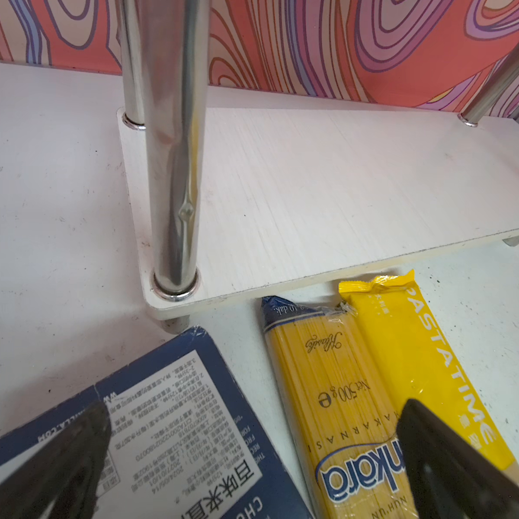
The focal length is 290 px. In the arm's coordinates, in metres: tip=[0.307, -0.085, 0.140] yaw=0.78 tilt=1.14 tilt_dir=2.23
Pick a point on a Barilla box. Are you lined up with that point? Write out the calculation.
Barilla box: pixel (193, 463)
Where the gripper would land, going straight down: (222, 444)
Gap right in the picture ≈ -0.013 m
Gap up in the picture ≈ -0.007 m
Picture right, in the arm's axes = (cos(yaw), sin(yaw)) = (cos(0.78), sin(0.78)) = (0.711, 0.703)
Picture up, in the arm's axes = (-sin(yaw), cos(yaw)) = (-0.703, 0.711)
Move = gap right × picture right + gap up × picture up = -0.013 × (0.711, 0.703) + (-0.007) × (-0.703, 0.711) = (-0.004, -0.014) m
New position = tip + move = (0.307, -0.085) + (-0.004, -0.014) = (0.303, -0.099) m
Distance to move = √((-0.004)² + (-0.014)²) = 0.015 m
Lined up (within 0.02 m)? 0.015 < 0.02, so yes
